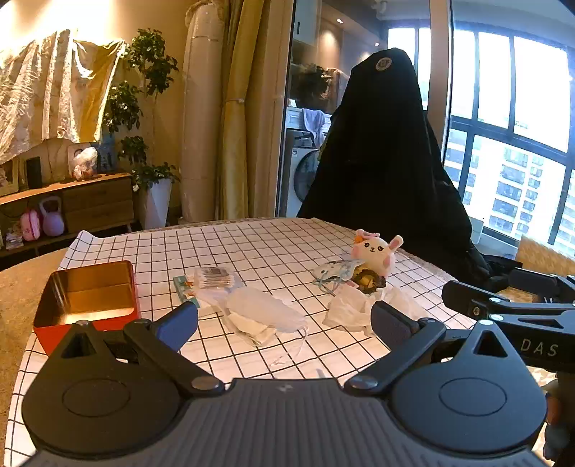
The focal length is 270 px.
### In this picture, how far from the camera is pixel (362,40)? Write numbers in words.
two hundred forty-four centimetres

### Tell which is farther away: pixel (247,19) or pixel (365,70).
pixel (247,19)

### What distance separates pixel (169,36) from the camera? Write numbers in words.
one hundred forty-two centimetres

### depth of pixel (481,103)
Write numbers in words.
one hundred eighty-one centimetres

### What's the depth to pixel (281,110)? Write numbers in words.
one hundred sixty-seven centimetres

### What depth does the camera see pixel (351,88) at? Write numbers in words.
ninety-two centimetres

